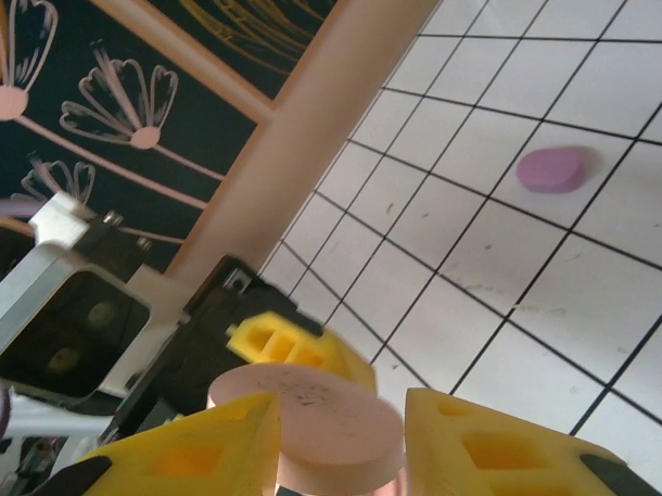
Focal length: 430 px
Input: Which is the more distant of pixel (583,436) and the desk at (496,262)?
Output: the desk at (496,262)
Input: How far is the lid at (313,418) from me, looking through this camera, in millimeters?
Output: roughly 103 mm
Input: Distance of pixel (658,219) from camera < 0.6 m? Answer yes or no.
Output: yes
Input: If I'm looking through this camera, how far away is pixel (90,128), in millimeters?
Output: roughly 595 mm
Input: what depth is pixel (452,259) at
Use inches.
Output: roughly 18.5 in
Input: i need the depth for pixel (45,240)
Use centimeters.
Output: roughly 15.5 cm
